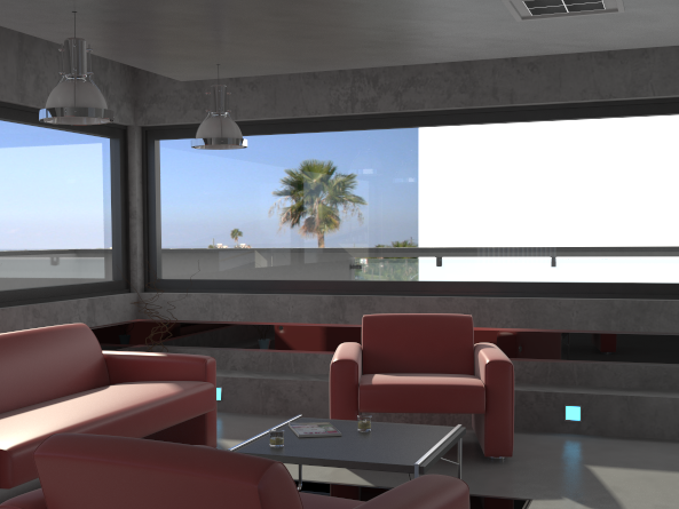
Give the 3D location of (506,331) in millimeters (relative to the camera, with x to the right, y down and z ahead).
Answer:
(1304, 604, 8045)

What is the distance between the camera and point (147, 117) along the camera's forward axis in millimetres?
8962

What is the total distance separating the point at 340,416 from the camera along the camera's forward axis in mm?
6576

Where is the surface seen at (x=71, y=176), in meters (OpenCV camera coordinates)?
(-2.21, -0.64, 8.28)

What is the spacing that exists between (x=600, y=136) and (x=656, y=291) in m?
1.25

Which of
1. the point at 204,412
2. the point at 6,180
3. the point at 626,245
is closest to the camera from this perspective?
the point at 204,412

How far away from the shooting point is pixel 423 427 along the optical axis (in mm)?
5527

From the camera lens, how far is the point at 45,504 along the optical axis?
300 cm

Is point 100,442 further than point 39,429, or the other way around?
point 39,429

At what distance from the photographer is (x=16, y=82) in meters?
7.33

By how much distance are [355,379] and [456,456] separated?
0.86 meters

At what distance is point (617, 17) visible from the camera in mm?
5728

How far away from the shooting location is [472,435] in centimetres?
745

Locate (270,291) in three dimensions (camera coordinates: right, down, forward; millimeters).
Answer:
(-596, 318, 8763)

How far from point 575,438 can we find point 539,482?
1392mm

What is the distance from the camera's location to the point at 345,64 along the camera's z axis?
23.2ft

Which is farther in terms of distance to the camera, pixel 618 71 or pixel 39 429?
pixel 618 71

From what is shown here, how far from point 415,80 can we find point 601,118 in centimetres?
146

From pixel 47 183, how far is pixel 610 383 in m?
4.63

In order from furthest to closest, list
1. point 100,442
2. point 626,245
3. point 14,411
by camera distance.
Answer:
point 626,245
point 14,411
point 100,442

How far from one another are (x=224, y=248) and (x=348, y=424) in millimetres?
3681

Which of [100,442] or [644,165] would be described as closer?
[100,442]

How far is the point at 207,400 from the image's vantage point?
646 cm
